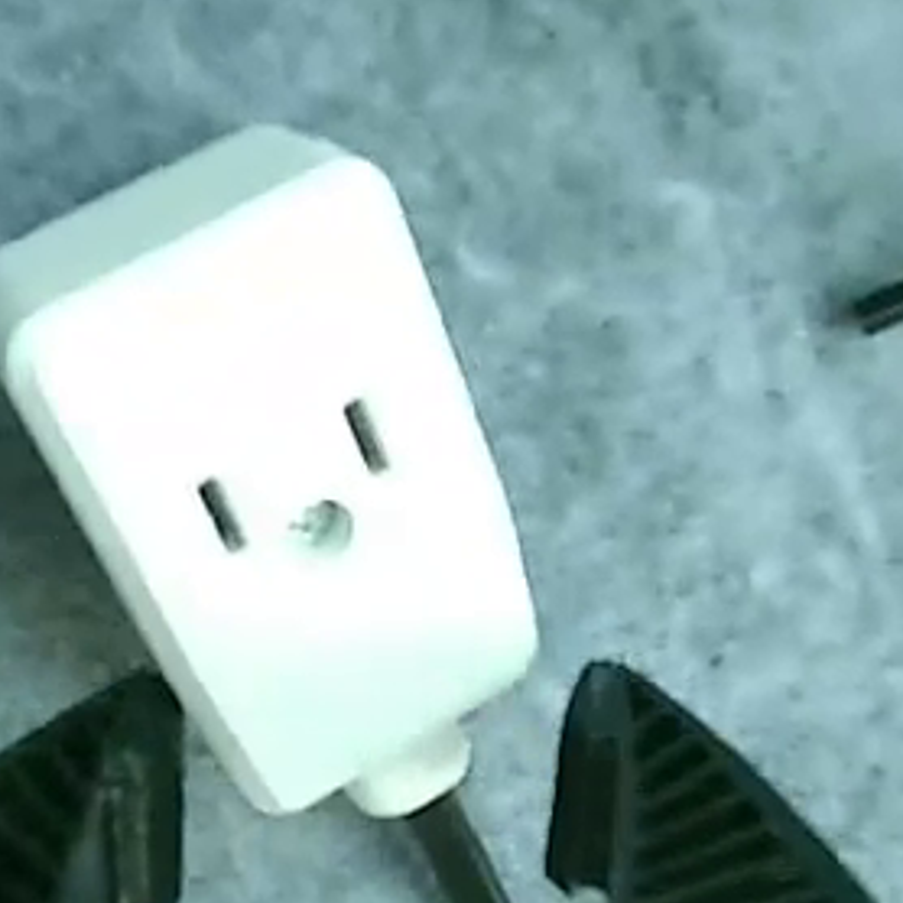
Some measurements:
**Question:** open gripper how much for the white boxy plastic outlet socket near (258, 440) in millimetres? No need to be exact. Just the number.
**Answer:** 29

